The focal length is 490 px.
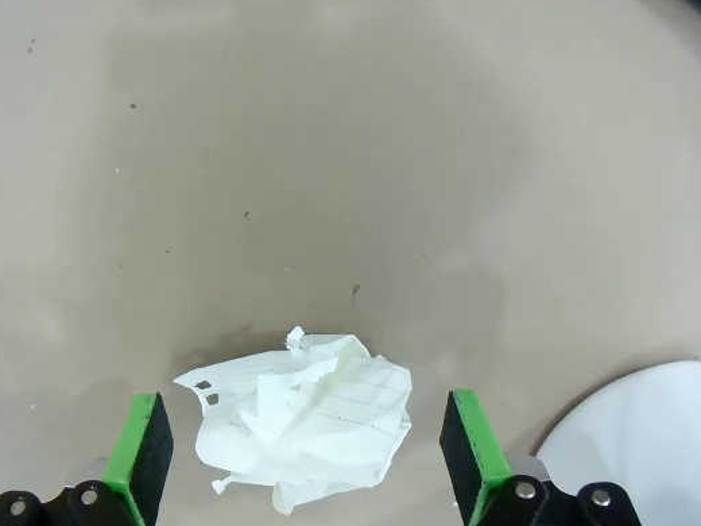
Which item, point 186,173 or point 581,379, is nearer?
point 186,173

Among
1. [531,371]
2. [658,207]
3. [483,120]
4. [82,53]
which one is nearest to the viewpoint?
[82,53]

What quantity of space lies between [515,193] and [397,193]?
4.0cm

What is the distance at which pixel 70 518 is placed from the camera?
0.08 m

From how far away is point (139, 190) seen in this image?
130 millimetres

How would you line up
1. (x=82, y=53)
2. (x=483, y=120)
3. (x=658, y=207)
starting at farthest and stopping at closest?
(x=658, y=207), (x=483, y=120), (x=82, y=53)

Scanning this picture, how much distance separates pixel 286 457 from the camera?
0.418ft

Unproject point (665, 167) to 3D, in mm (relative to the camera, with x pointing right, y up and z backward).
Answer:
(119, 37, -156)

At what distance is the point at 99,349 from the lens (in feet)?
0.49

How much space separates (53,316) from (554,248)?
0.17m

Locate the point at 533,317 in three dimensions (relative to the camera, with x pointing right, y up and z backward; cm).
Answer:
(6.8, -2.0, -17.4)

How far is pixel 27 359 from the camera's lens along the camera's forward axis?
0.478 feet

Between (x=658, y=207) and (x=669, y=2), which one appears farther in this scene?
(x=658, y=207)

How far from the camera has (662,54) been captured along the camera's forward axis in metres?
0.14

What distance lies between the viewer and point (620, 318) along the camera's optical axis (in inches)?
7.25

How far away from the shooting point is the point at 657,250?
0.564 feet

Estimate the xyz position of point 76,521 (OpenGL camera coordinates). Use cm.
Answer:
(-5.5, -5.1, -7.7)

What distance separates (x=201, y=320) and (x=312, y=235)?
0.04 metres

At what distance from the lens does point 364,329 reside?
0.16 m

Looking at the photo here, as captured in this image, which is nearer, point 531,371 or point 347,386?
point 347,386

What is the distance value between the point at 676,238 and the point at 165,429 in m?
0.20

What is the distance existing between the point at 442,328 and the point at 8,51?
165 millimetres

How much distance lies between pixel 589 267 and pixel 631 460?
0.271 ft
